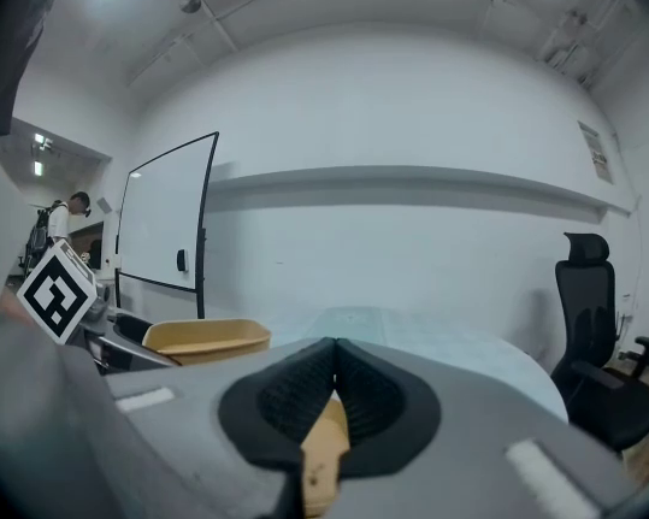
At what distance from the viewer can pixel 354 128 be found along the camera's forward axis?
2.808 feet

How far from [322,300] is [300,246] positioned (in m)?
0.344

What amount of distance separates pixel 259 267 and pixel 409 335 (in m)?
0.931

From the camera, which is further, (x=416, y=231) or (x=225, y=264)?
(x=225, y=264)

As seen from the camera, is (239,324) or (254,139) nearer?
(239,324)

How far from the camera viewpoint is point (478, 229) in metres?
0.853

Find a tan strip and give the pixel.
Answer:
[323, 454]

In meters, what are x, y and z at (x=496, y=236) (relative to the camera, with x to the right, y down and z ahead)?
(1.028, -0.124, 0.824)

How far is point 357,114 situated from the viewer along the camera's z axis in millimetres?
854

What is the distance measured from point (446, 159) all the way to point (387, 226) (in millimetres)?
489

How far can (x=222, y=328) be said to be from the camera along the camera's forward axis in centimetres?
29.2

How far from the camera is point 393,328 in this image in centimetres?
68.3

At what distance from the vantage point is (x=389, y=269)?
970 millimetres

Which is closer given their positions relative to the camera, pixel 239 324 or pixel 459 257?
pixel 239 324

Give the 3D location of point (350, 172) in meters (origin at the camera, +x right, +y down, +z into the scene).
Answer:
(0.143, -0.479, 0.932)

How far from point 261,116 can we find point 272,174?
0.483 m

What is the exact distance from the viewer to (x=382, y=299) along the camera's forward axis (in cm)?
97.8

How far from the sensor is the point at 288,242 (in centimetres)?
109.8
